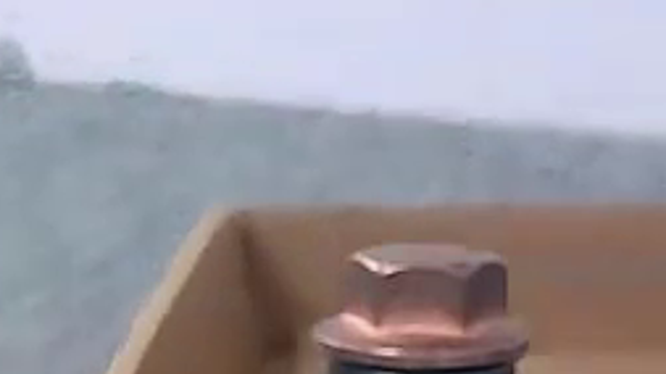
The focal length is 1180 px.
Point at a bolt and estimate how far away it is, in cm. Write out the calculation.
Pixel: (417, 309)
Edges: (343, 305), (509, 305)
Apparent span = 509 - 343 = 166 px
Physical span ≈ 1.7 cm
Depth = focal length · physical span / apparent span = 1180 · 1.7 / 166 = 12.1 cm
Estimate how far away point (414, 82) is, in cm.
45.0
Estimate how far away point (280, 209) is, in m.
0.288
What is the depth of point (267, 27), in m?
0.458
